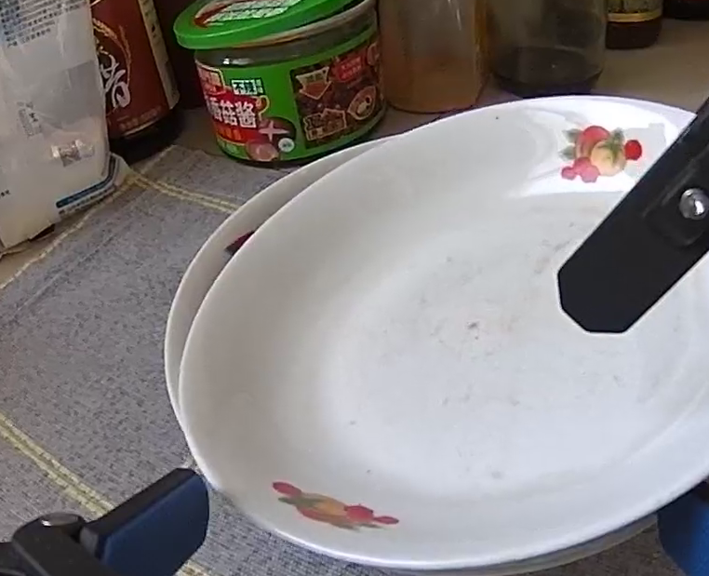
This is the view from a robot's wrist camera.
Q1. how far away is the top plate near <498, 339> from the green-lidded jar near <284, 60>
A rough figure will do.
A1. About 19 cm

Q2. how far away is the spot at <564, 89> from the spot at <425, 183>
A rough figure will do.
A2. About 18 cm

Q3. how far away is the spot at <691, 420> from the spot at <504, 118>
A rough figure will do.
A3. About 12 cm

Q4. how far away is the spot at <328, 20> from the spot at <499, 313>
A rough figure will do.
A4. About 18 cm

